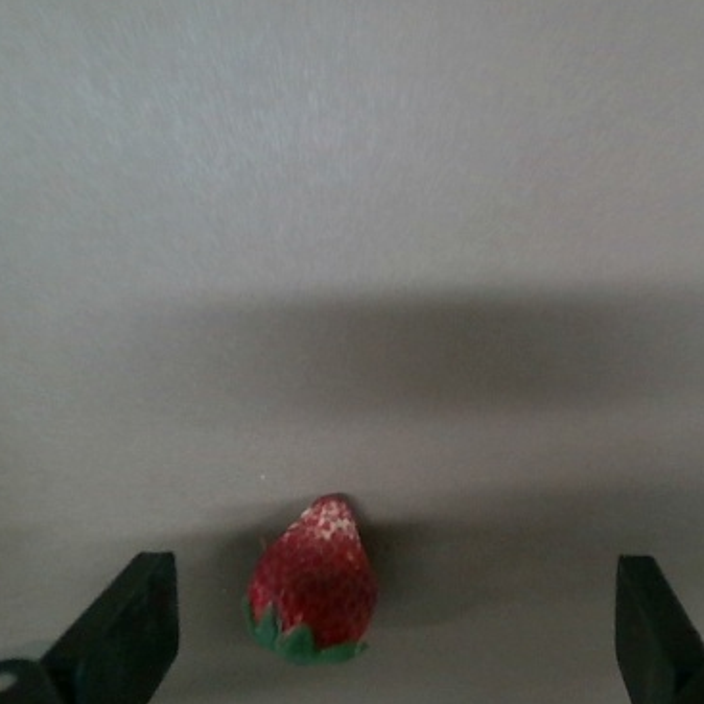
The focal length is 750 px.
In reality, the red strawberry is 1.2 in wide.
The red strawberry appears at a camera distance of 6.7 in.
